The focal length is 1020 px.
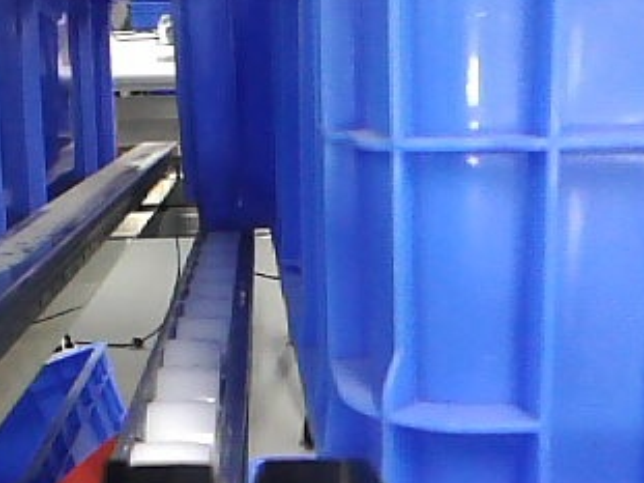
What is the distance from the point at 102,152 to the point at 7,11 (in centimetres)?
29.7

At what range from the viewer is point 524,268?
0.215 meters

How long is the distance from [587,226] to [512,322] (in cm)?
2.5

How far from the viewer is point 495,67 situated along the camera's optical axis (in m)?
0.203

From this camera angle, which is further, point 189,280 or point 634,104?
point 189,280

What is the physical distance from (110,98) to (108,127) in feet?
0.082

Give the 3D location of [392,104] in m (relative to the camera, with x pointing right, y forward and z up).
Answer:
(0.014, 0.201, 0.027)

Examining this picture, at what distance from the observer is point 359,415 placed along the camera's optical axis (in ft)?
0.739

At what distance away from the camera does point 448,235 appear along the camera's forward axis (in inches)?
8.36

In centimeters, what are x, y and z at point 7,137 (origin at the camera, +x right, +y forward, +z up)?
(-17.0, 54.2, 5.6)

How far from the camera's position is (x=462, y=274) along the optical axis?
0.215m

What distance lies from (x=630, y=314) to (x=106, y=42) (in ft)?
2.254

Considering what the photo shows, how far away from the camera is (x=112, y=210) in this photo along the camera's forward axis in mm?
643

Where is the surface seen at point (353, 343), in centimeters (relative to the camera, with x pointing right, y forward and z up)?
(0.7, 23.6, -2.3)

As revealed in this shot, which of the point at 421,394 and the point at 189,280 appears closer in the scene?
the point at 421,394

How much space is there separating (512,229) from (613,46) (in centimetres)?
4.0

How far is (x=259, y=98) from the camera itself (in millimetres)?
611

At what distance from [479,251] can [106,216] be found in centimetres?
44.5

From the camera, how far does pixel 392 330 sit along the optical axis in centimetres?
21.3

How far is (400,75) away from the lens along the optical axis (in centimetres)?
20.0
